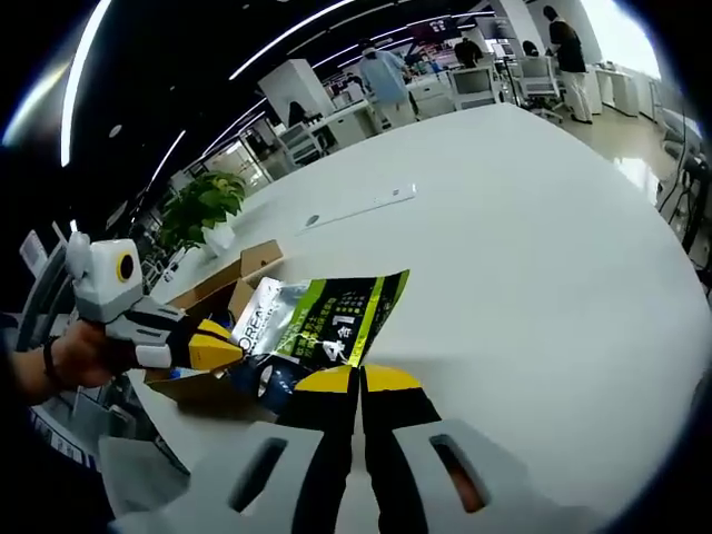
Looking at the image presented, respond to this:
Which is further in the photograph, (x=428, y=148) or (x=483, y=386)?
(x=428, y=148)

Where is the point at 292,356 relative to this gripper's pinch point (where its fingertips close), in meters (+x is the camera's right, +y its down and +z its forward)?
(-0.058, 0.011, 0.026)

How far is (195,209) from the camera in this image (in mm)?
617

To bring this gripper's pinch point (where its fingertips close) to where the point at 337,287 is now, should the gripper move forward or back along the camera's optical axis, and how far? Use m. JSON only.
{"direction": "forward", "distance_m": 0.051}

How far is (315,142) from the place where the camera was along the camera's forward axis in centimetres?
294.6

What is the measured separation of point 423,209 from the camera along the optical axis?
0.380 metres

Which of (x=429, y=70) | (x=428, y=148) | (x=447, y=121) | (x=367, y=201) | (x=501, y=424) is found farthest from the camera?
(x=429, y=70)

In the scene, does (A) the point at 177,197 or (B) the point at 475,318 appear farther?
(A) the point at 177,197

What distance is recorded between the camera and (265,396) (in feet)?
0.460

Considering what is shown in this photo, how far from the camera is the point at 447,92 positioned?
2.001 meters

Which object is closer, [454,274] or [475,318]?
[475,318]

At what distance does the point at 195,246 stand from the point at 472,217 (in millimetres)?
885

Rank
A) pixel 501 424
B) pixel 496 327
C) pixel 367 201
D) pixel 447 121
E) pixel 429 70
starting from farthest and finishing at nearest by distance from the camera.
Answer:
pixel 429 70, pixel 447 121, pixel 367 201, pixel 496 327, pixel 501 424

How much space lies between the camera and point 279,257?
455 mm

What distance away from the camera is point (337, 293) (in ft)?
0.574

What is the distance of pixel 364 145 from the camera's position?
2.808 feet

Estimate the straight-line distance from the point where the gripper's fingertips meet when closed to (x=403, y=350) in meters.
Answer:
0.113

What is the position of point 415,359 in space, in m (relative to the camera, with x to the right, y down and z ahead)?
(0.058, 0.097, 0.216)

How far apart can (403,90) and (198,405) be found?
9.235ft

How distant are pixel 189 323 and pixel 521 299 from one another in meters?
0.325

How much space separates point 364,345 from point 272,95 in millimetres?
6087

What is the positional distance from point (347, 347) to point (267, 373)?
0.067 m

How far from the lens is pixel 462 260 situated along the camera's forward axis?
0.895ft

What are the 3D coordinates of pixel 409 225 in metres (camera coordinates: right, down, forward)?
(0.085, -0.061, 0.368)

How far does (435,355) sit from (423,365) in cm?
1.6

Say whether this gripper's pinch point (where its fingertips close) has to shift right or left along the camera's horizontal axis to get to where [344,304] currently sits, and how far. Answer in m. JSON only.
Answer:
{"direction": "left", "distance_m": 0.020}

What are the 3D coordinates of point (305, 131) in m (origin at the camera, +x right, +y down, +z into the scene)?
(-0.719, -1.822, 2.840)
